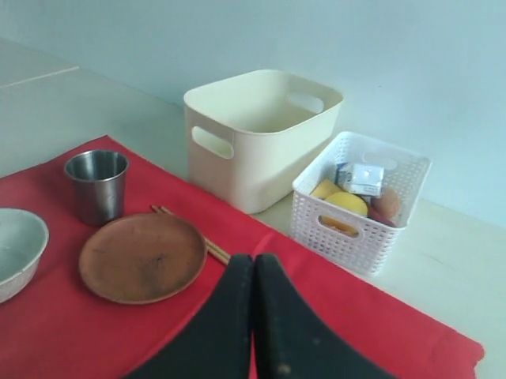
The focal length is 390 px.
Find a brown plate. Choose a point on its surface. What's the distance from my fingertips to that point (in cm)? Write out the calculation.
Where the fingertips would meet: at (256, 283), depth ≈ 12.0 cm
Brown plate: at (145, 257), depth ≈ 48.4 cm
Forward = object depth − fingertip depth = 48.4 − 12.0 = 36.4 cm
Right of the fingertips ≈ -13.3 cm
Down from the fingertips ≈ 6.9 cm
Total distance = √(forward² + right² + down²) = √(36.4² + (-13.3)² + 6.9²) = 39.4 cm
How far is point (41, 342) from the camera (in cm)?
38.6
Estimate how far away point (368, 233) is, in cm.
47.2
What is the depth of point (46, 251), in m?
0.485
